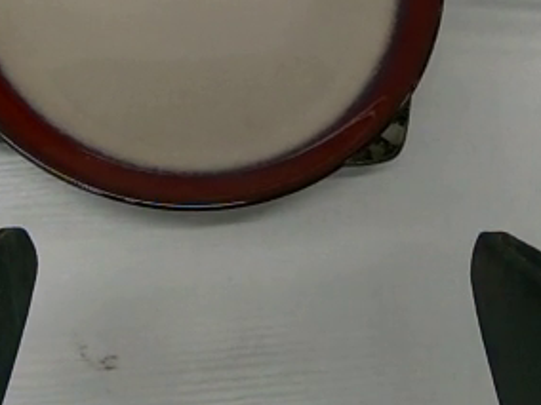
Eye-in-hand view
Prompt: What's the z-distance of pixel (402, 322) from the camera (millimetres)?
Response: 334 mm

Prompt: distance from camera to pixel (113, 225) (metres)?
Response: 0.314 m

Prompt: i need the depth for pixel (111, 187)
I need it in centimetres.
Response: 26.5 cm

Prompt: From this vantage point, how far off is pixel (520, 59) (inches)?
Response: 13.6 in

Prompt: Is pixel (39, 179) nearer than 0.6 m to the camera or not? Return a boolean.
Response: True

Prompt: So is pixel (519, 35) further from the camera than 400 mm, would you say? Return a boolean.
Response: False

